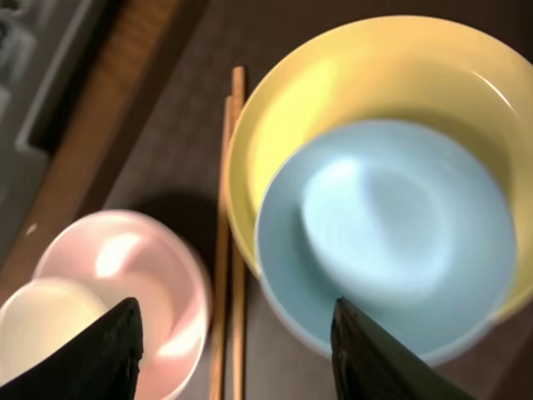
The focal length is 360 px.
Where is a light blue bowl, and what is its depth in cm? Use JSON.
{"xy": [384, 228], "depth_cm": 21.6}
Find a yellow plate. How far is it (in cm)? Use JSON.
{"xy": [414, 68], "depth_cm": 20.9}
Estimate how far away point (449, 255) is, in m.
0.200
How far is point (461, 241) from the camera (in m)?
0.191
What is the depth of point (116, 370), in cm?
7.3
